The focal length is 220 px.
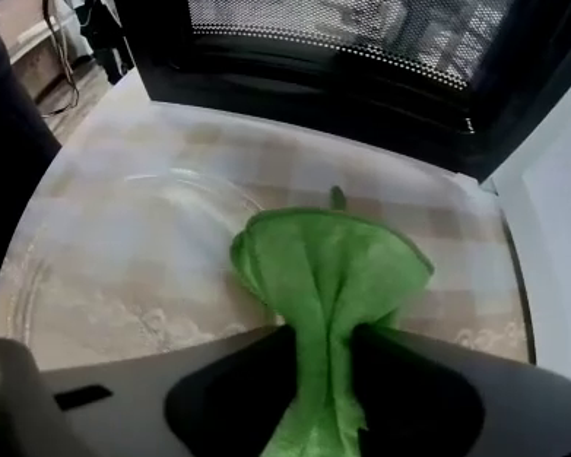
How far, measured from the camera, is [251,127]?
20.1cm

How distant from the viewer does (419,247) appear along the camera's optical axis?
0.144 meters

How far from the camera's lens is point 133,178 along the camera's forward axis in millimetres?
176

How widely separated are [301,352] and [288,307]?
0.072 ft

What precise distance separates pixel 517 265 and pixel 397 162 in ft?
0.493

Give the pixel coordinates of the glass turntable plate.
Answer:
[116, 251]

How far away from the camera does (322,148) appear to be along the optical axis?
0.617ft

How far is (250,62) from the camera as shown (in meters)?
0.148

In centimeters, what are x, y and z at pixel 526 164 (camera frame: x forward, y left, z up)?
(10.7, -18.7, 5.0)

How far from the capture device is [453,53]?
0.094 metres

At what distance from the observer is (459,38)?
0.084 m

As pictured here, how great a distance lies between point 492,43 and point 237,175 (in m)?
0.206

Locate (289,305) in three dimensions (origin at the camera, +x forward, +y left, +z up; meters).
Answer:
(0.098, -0.001, -0.035)

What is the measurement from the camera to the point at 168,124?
8.14 inches

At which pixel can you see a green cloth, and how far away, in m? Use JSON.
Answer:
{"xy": [330, 263], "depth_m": 0.098}

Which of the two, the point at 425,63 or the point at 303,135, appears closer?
the point at 425,63

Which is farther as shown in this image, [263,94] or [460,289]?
[263,94]

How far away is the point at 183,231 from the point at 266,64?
0.138m

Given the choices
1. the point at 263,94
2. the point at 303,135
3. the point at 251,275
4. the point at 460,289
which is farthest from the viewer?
the point at 303,135
